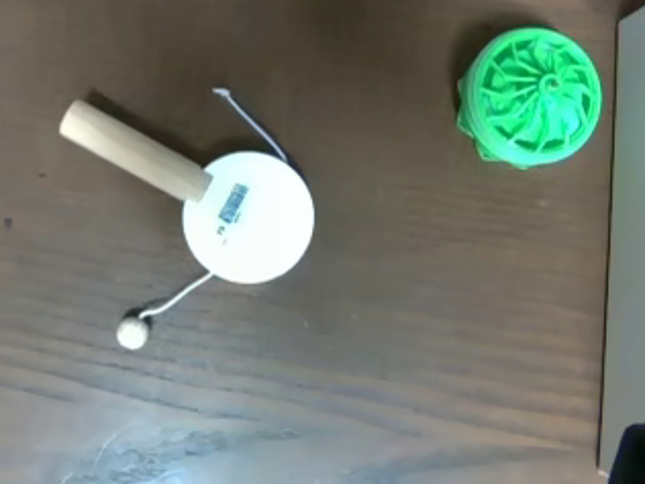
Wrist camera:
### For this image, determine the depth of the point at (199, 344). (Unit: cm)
25.9 centimeters

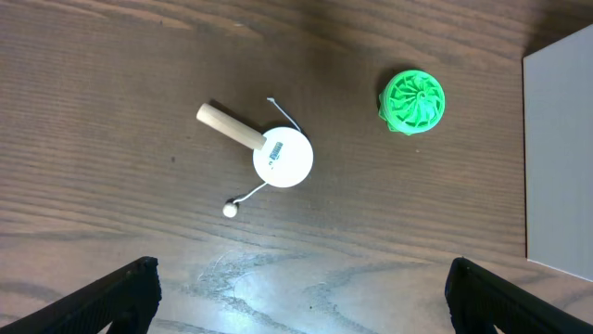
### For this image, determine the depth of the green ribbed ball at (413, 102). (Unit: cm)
24.2 centimeters

